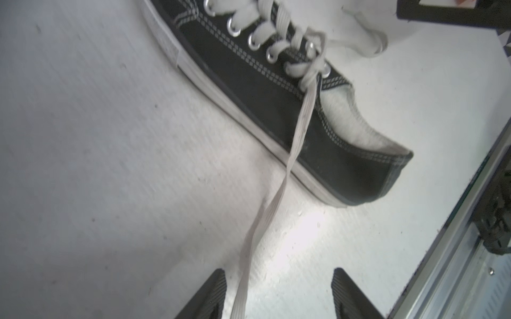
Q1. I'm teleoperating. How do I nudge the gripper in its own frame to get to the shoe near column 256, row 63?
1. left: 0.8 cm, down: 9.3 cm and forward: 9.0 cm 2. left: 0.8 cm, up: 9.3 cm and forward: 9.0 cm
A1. 2. left: 0.8 cm, up: 9.3 cm and forward: 9.0 cm

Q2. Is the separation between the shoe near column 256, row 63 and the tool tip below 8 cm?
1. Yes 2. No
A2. 2. No

